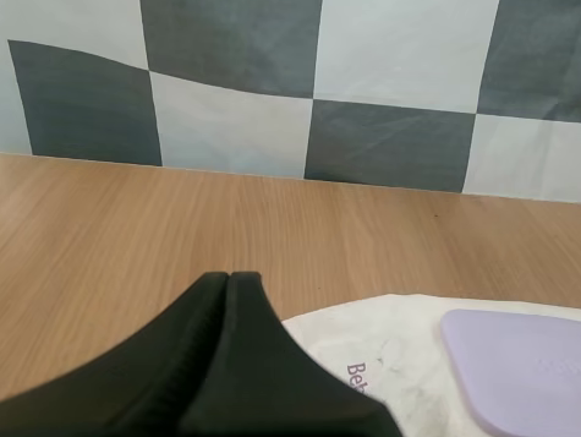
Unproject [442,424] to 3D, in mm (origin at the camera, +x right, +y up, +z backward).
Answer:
(55, -74, -174)

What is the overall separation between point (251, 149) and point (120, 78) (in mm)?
138

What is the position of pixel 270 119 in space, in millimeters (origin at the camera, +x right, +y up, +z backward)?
(-18, 92, -437)

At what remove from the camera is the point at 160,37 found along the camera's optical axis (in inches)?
16.25

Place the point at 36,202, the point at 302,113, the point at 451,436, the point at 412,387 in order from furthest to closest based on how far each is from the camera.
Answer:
1. the point at 302,113
2. the point at 36,202
3. the point at 412,387
4. the point at 451,436

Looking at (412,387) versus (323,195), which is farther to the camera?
(323,195)

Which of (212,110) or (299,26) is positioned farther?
(212,110)

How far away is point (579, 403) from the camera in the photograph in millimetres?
179

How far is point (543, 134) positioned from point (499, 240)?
0.126 meters

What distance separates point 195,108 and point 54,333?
0.782ft

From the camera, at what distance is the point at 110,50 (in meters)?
0.426

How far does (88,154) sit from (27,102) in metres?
0.077

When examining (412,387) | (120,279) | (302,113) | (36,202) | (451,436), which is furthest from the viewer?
(302,113)

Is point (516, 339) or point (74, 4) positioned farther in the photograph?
point (74, 4)

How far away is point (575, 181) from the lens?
46.4 centimetres

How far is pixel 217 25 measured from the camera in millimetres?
402

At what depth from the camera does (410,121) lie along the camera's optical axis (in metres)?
0.439

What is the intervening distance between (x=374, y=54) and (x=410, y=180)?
0.124m

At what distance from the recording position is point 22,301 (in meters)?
0.298

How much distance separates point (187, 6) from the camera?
0.397 meters

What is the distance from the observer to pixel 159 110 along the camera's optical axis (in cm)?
44.8

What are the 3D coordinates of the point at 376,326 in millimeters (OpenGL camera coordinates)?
(42, -52, -234)

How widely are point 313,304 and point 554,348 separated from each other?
0.153m
